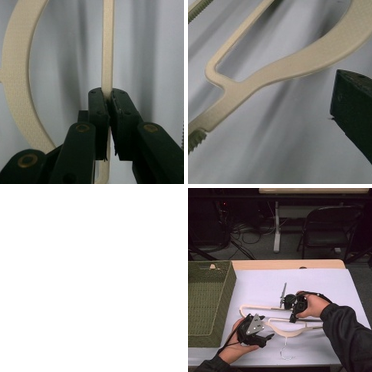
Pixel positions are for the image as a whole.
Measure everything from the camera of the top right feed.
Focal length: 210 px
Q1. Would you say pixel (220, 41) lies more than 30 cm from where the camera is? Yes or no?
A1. no

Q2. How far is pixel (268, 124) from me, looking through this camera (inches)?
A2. Roughly 6.0 in.

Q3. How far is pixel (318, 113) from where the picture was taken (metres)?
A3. It's roughly 0.157 m from the lens.

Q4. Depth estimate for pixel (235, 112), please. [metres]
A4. Pixel (235, 112) sits about 0.158 m away.

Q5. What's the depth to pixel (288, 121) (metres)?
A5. Estimated at 0.154 m.

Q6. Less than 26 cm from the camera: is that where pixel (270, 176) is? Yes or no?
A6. yes

